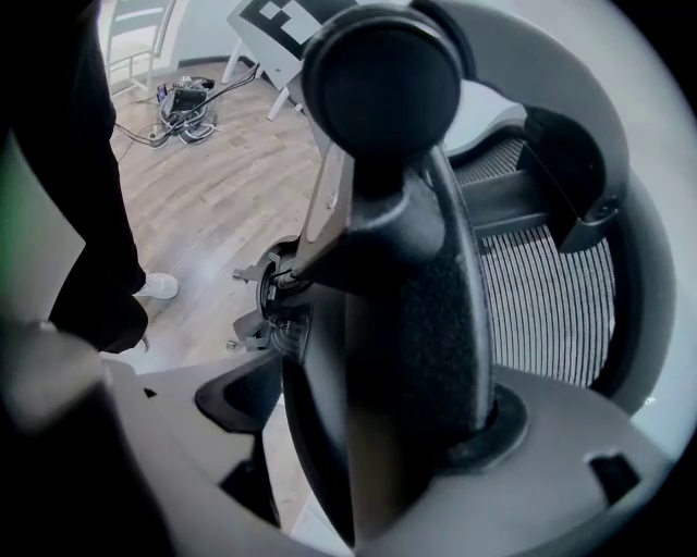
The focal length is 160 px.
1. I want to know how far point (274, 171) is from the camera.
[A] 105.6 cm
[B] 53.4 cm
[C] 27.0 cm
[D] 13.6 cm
A
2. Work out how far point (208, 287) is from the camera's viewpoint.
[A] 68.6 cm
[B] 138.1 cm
A
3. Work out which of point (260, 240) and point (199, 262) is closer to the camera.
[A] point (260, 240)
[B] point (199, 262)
B
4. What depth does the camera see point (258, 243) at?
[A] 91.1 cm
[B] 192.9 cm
A
